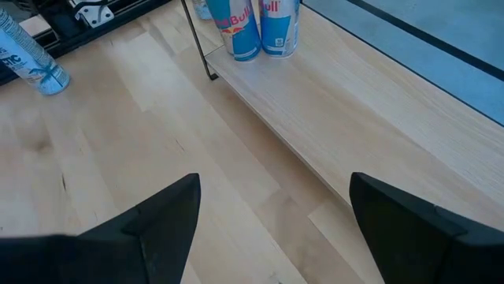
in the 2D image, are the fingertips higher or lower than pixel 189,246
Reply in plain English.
In the 2D image, the fingertips appear higher than pixel 189,246.

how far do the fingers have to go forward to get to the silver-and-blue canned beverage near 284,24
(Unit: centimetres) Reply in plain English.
Projected onto the approach axis, the distance from the fingertips to the silver-and-blue canned beverage near 284,24 comes to 27.0 centimetres.

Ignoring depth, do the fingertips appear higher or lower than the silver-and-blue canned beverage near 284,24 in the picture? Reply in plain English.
The fingertips are lower in the picture.

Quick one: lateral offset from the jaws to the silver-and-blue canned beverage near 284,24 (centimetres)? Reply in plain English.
To line the gripper up with the silver-and-blue canned beverage near 284,24, it needs to move 3.2 centimetres right.

